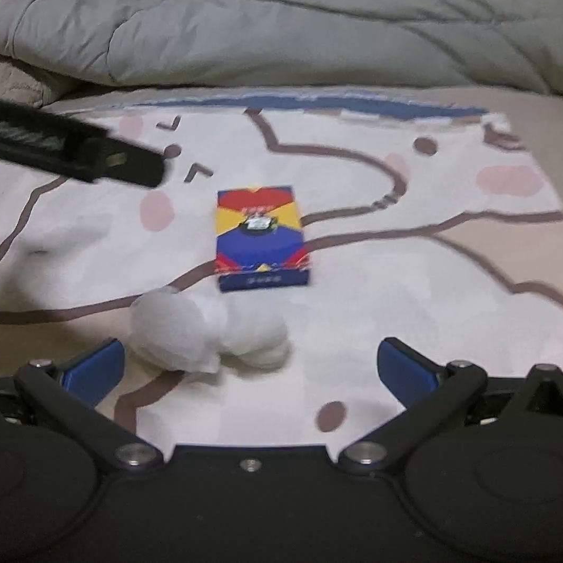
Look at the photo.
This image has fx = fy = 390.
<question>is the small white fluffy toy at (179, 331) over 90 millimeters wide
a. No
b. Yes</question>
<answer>a</answer>
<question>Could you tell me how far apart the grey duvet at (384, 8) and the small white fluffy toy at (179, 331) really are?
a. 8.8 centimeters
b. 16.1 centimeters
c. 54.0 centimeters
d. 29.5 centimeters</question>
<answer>c</answer>
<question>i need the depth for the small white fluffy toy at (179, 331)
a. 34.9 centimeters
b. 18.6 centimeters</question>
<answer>b</answer>
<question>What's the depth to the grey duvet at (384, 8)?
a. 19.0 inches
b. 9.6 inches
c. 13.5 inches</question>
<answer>a</answer>
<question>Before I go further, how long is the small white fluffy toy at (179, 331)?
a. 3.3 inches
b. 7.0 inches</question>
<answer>a</answer>
